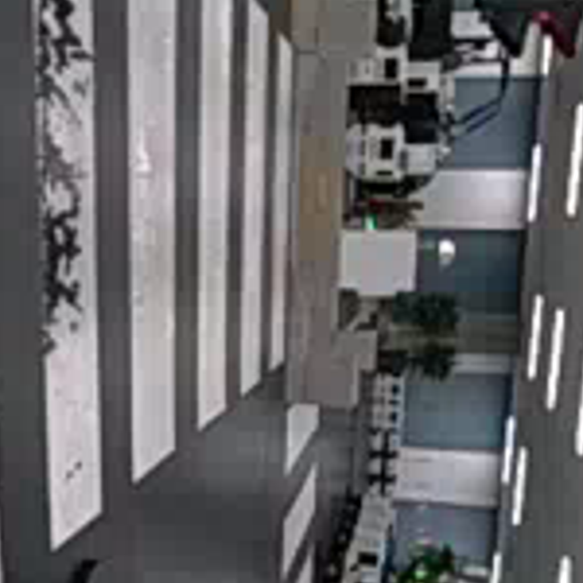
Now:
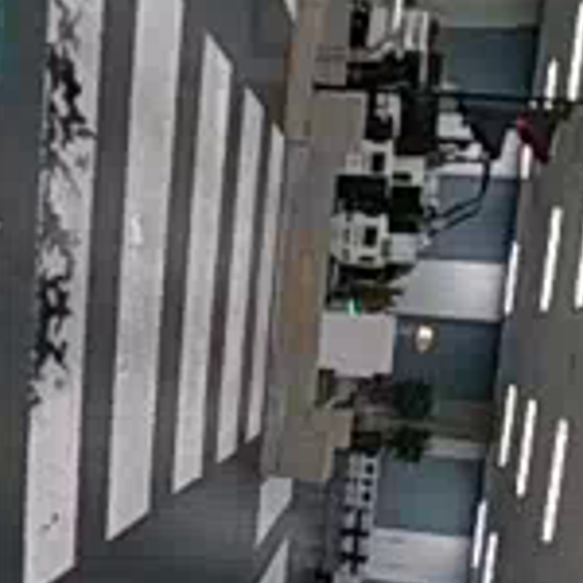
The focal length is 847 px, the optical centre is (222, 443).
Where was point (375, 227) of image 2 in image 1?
[391, 138]
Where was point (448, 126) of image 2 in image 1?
[465, 24]
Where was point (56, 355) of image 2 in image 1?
[68, 296]
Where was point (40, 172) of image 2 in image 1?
[36, 102]
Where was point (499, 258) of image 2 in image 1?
[521, 163]
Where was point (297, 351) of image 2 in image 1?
[317, 274]
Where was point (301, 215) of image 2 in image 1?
[313, 131]
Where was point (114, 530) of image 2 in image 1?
[140, 472]
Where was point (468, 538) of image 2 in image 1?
[498, 453]
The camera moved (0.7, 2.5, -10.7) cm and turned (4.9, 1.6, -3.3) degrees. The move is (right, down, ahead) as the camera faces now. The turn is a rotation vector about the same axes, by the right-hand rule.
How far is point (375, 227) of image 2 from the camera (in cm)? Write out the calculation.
Same point in image 1: (391, 138)
Lens distortion: small
With the camera's turn undone = (391, 138) rotated by (-4.9, -1.6, 3.3) degrees = (377, 228)
Parallax in x = 377 - 375 = 2 px, too small to triangulate
Depth ≈ 894.2 cm
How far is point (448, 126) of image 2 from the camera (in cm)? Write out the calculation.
Same point in image 1: (465, 24)
Lens distortion: small
With the camera's turn undone = (465, 24) rotated by (-4.9, -1.6, 3.3) degrees = (452, 127)
Parallax in x = 452 - 448 = 4 px, too small to triangulate
Depth ≈ 1190.6 cm
